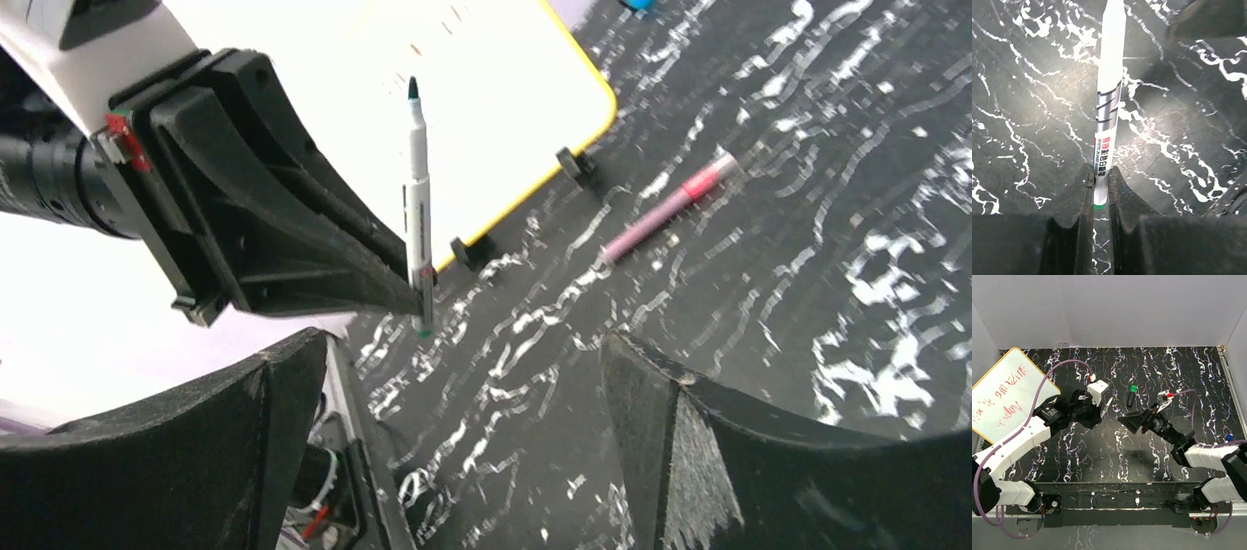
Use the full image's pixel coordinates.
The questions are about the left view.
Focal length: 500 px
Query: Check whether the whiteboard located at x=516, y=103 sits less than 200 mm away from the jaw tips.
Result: No
